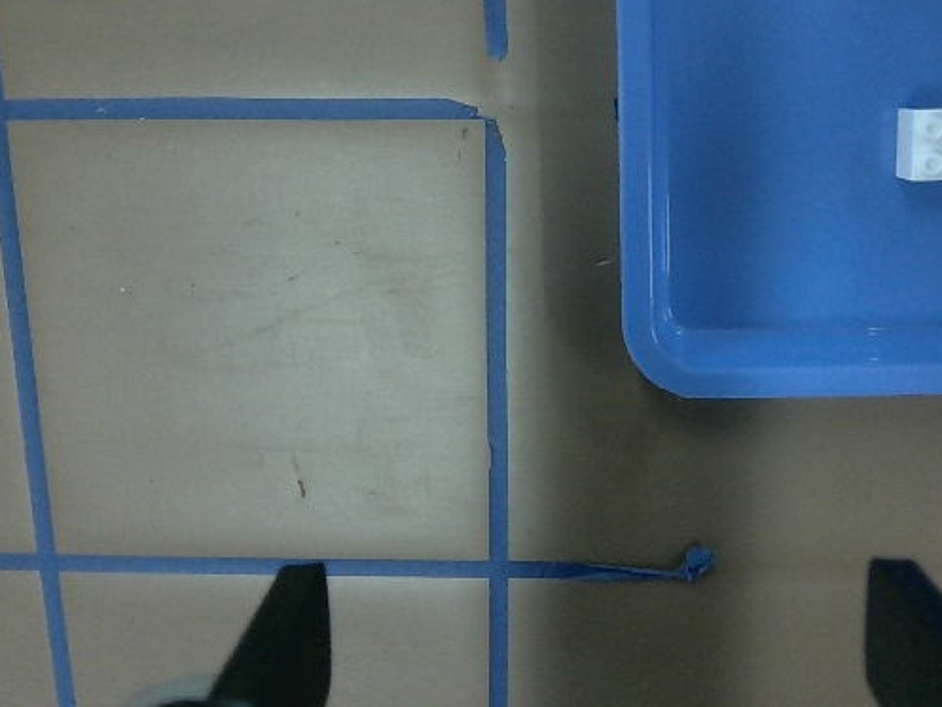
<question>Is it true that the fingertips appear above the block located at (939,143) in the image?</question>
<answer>no</answer>
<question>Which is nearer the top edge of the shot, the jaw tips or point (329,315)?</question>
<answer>point (329,315)</answer>
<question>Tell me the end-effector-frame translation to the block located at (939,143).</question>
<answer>right: 16.9 centimeters, up: 8.3 centimeters, forward: 24.2 centimeters</answer>
